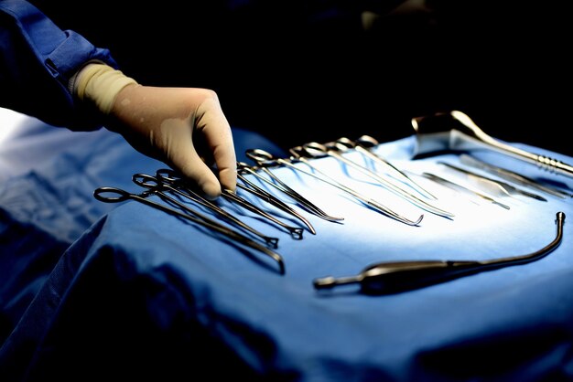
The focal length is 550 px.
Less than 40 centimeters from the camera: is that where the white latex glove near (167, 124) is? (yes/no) No.
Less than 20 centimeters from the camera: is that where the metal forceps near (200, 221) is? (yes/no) No.
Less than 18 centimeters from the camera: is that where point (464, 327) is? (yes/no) No.
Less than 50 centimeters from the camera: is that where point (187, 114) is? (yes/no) No.
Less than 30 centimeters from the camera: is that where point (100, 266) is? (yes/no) No.
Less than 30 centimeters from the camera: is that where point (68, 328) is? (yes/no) No.
